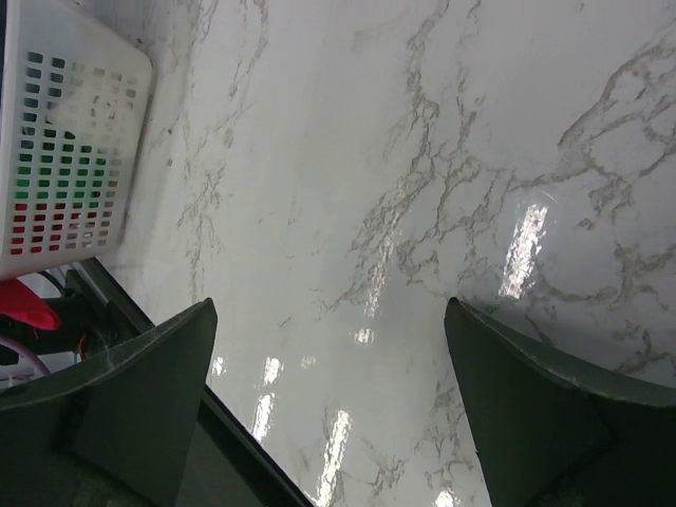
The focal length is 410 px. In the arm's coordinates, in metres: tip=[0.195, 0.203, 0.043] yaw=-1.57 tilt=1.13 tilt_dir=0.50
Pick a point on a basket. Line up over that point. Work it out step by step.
Basket: pixel (76, 83)
Where the gripper would land: (391, 306)
Offset right in the image ≈ -0.239 m
Offset up in the image ≈ 0.157 m
Image right, in the arm's axes = (cos(yaw), sin(yaw)) = (cos(-1.57), sin(-1.57)) = (0.001, -1.000)
Image up, in the arm's axes = (-sin(yaw), cos(yaw)) = (1.000, 0.001)
Move = offset right · image right + offset up · image up = -0.239 · (0.001, -1.000) + 0.157 · (1.000, 0.001) = (0.157, 0.239) m
Goal = tip + move = (0.195, 0.203) + (0.157, 0.239) = (0.352, 0.442) m
Distance to move = √(0.157² + 0.239²) = 0.286 m
Lined up before the move (within 0.02 m)? 0.286 ≥ 0.02, so no
